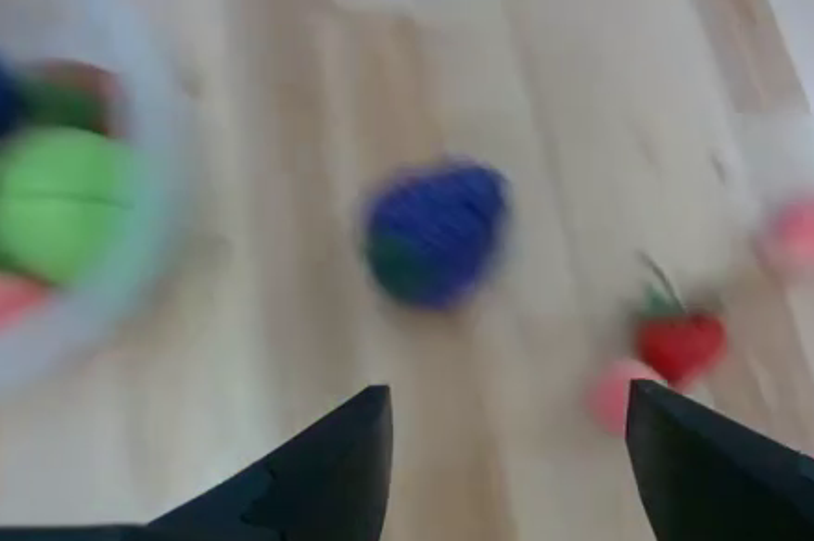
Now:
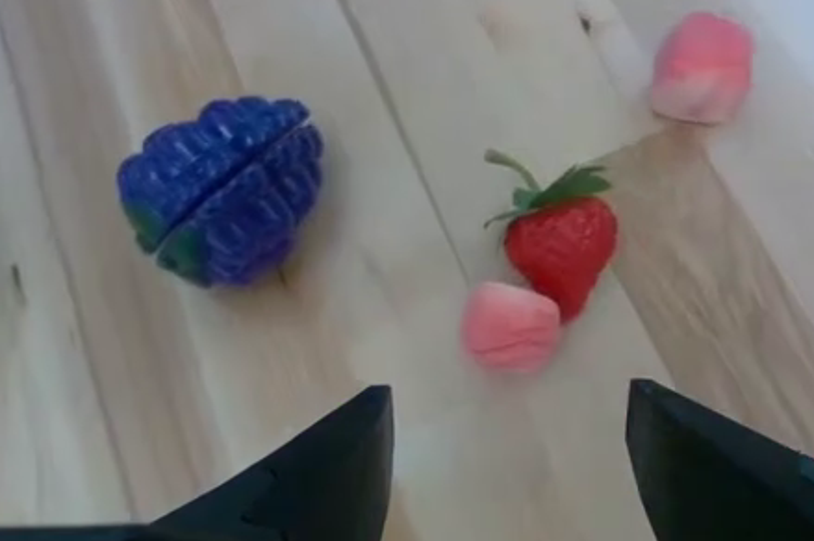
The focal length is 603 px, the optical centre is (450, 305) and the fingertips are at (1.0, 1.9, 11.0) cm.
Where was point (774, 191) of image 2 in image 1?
out of view
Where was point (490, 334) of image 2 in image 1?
[616, 398]
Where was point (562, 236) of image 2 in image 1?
[681, 337]
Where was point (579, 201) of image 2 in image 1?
[697, 316]
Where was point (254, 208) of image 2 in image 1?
[459, 250]
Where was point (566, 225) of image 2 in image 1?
[684, 329]
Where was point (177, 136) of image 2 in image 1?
[426, 186]
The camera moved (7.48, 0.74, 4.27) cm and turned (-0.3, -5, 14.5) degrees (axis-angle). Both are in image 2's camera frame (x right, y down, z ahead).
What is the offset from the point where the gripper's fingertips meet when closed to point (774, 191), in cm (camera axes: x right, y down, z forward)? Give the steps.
Same point in image 1: out of view, so can't triangulate
Depth by eye ≈ 19.2 cm
Right of the camera = (x − centre x) × depth ÷ focal length = (774 − 450) × 19.2 ÷ 603 = 10.3 cm
Down from the camera = (y − centre y) × depth ÷ focal length = (191 − 305) × 19.2 ÷ 603 = -3.6 cm
Offset = (right, down, depth) − fingertips = (10.3, -3.6, 19.2) − (1.0, 1.9, 11.0) = (9.3, -5.5, 8.2) cm
Between the fingers? no
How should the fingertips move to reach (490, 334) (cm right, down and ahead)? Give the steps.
Same point in image 1: (616, 398)
Lens distortion: small
Without the rotation = (616, 398) rotated by (0.3, 5, -14.5) degrees = (692, 345)
Disparity in x = 692 − 490 = 202 px
Pixels from centre = 692 − 450 = 242 px
Depth = (focal length × move right − pixels from centre × move ahead) ÷ disparity = (603 × 7.48 − 242 × 4.27) ÷ 202 = (4510.44 − 1033.34) ÷ 202 = 3477.1 ÷ 202 = 17.2 cm
Right of the camera = (x − centre x) × depth ÷ focal length = (490 − 450) × 17.2 ÷ 603 = 1.1 cm
Down from the camera = (y − centre y) × depth ÷ focal length = (334 − 305) × 17.2 ÷ 603 = 0.8 cm
Offset = (right, down, depth) − fingertips = (1.1, 0.8, 17.2) − (1.0, 1.9, 11.0) = (0.1, -1.1, 6.2) cm
Between the fingers? no
